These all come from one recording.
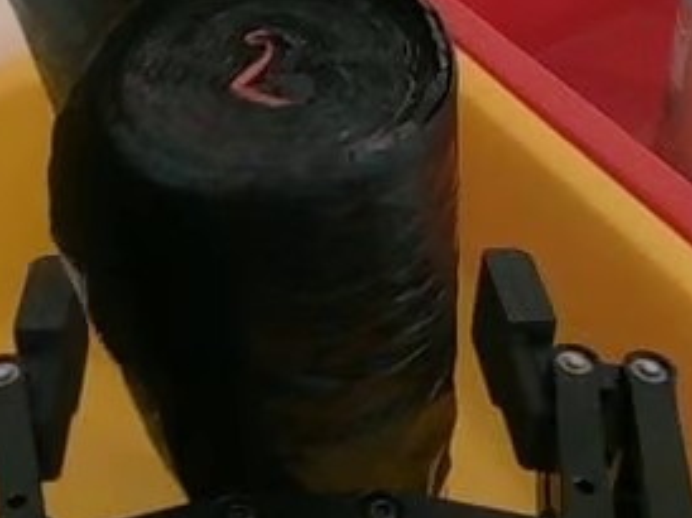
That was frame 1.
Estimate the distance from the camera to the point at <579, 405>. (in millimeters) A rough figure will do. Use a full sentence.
The range from the camera to the point at <579, 405> is 152 millimetres.
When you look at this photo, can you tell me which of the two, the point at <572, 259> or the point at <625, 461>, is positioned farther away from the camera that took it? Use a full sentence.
Of the point at <572, 259> and the point at <625, 461>, the more distant from the viewpoint is the point at <572, 259>.
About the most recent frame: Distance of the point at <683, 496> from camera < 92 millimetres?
no
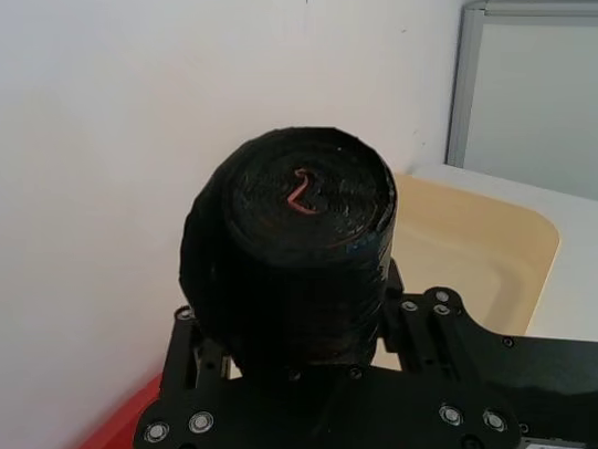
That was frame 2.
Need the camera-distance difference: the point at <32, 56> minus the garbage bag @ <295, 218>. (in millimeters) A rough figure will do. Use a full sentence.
The point at <32, 56> sits deeper in the scene than the garbage bag @ <295, 218>, by 137 millimetres.
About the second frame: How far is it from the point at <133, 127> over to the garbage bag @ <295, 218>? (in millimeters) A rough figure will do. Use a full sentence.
Going straight from the point at <133, 127> to the garbage bag @ <295, 218> covers 244 millimetres.
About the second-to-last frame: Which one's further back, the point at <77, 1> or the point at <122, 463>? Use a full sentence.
When the point at <77, 1> and the point at <122, 463> are compared by camera distance, the farther is the point at <122, 463>.
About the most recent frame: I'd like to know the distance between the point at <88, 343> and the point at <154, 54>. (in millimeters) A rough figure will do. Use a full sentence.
distance from the point at <88, 343> to the point at <154, 54> is roughly 219 millimetres
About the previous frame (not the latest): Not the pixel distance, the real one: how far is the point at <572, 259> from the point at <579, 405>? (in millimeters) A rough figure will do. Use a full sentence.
In the real scene, the point at <572, 259> and the point at <579, 405> are separated by 114 millimetres, point to point.
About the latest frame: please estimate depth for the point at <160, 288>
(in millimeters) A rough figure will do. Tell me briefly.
The point at <160, 288> sits 377 millimetres from the camera.
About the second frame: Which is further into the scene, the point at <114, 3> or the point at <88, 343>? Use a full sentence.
Checking the point at <114, 3> against the point at <88, 343>, the farther from the camera turns out to be the point at <88, 343>.
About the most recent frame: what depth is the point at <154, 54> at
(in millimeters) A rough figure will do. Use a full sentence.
Seen from the camera, the point at <154, 54> lies at a depth of 307 millimetres.
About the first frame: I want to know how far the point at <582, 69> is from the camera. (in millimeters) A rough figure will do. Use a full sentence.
The camera is separated from the point at <582, 69> by 387 millimetres.
